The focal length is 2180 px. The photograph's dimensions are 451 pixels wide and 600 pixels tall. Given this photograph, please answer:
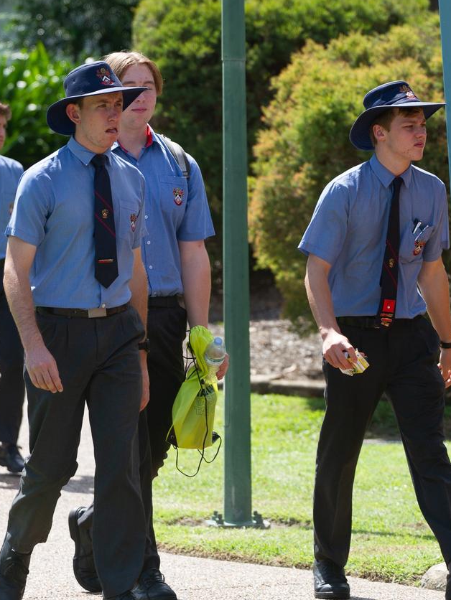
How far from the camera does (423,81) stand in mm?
18380

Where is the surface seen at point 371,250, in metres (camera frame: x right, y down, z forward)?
(0.61, -0.20, 9.07)

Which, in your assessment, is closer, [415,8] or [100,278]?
[100,278]

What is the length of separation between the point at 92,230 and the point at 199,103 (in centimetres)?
1962

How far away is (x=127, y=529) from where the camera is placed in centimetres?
821

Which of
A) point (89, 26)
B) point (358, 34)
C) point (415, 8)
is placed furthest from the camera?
point (89, 26)

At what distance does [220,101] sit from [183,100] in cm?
50

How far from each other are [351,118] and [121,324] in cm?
1053

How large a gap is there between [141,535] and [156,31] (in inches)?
758

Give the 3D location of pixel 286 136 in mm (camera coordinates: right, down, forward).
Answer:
(560, -1498, 19925)

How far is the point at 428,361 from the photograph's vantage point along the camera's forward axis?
357 inches

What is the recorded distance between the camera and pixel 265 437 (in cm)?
1769

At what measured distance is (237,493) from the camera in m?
12.0

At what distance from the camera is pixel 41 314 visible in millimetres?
8241

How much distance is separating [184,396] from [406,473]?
6.01m

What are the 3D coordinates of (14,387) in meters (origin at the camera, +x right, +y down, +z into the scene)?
(-1.40, 0.58, 14.45)

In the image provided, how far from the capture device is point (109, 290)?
8234mm

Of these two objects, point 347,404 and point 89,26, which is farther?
point 89,26

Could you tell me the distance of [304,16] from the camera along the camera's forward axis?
87.6ft

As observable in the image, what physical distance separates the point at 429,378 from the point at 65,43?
43944 millimetres

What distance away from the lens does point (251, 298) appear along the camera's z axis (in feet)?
104

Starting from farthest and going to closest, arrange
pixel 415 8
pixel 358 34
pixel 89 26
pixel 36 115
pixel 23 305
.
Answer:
1. pixel 89 26
2. pixel 36 115
3. pixel 415 8
4. pixel 358 34
5. pixel 23 305

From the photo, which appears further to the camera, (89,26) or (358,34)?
(89,26)
